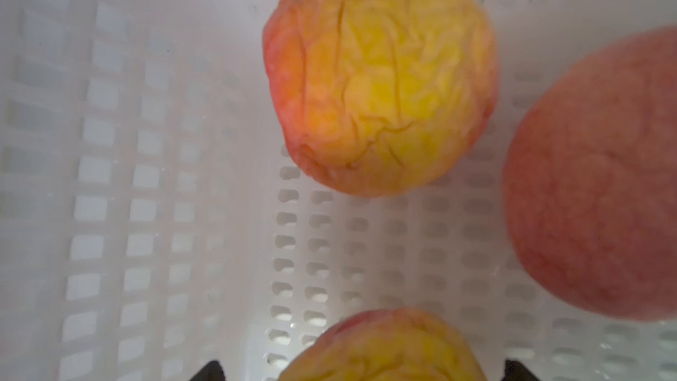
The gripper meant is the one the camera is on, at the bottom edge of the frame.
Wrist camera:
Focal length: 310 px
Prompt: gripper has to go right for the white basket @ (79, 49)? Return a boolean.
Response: False

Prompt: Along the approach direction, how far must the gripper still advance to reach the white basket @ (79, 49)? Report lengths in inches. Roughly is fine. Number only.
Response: 1

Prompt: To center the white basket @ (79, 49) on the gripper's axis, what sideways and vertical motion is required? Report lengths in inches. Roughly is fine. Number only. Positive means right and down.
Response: -3, -3

